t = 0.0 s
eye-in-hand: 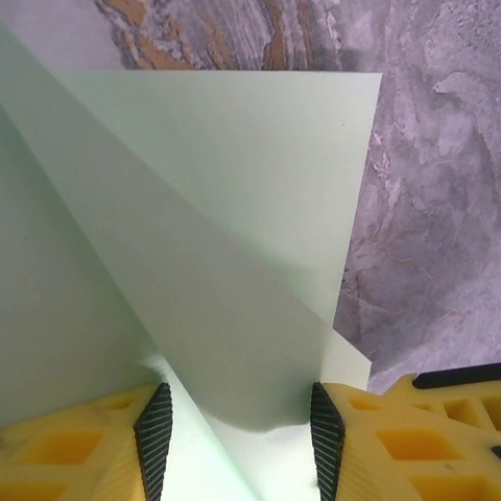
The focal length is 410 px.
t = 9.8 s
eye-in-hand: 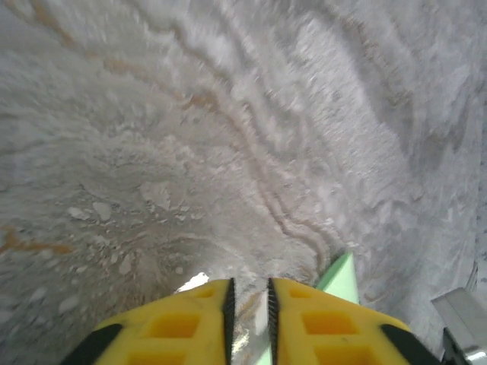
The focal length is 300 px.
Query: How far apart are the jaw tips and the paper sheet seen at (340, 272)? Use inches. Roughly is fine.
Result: 3 inches.
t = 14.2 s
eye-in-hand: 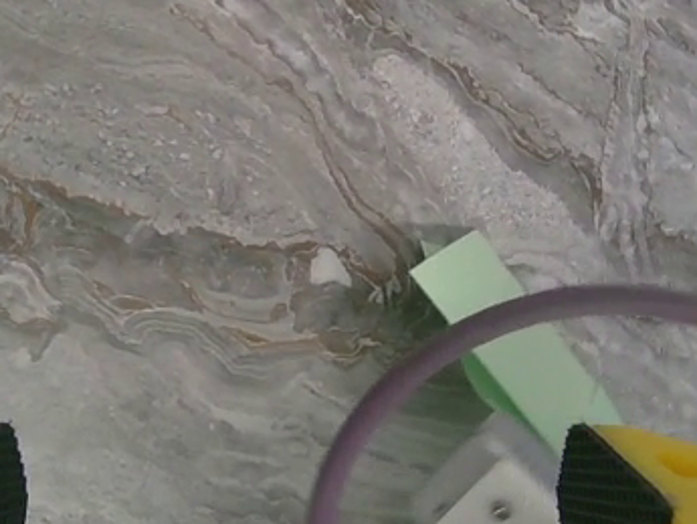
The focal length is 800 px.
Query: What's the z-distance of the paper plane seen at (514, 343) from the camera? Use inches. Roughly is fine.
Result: 13 inches.
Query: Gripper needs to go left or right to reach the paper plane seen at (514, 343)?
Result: Right.
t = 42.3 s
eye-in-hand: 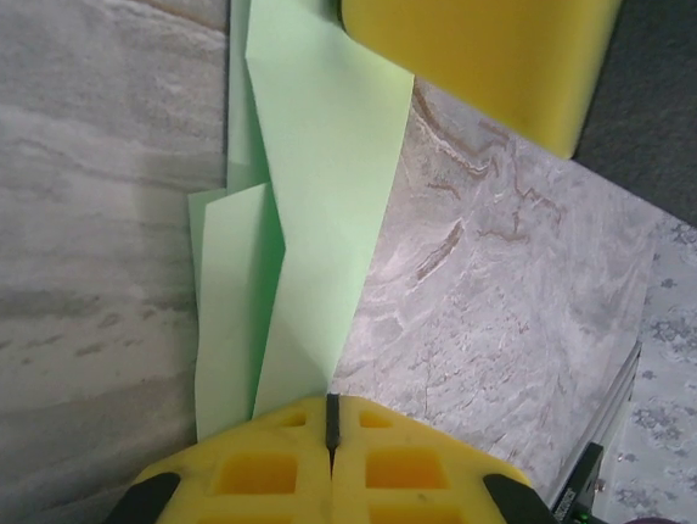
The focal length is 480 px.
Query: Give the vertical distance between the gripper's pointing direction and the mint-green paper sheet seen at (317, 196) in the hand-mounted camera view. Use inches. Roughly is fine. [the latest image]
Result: 2 inches up.
